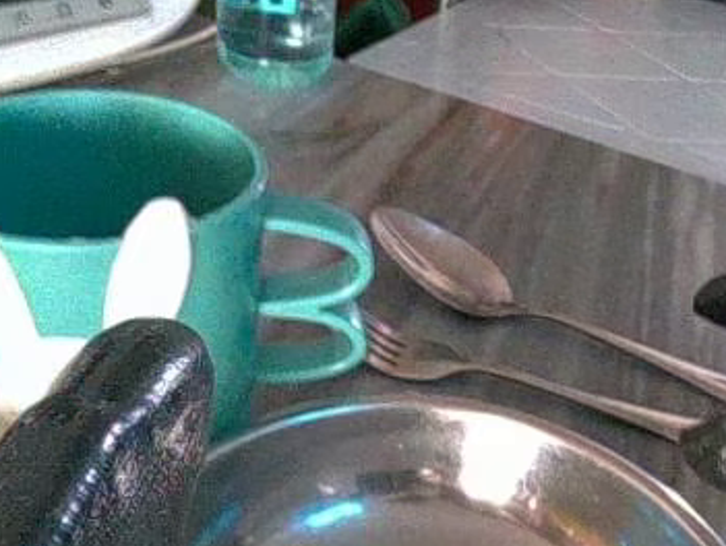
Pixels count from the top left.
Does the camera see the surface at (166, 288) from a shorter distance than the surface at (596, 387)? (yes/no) Yes
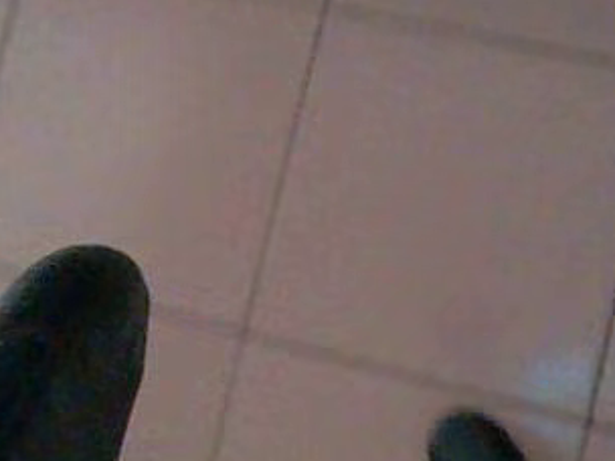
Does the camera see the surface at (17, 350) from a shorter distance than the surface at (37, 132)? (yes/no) Yes
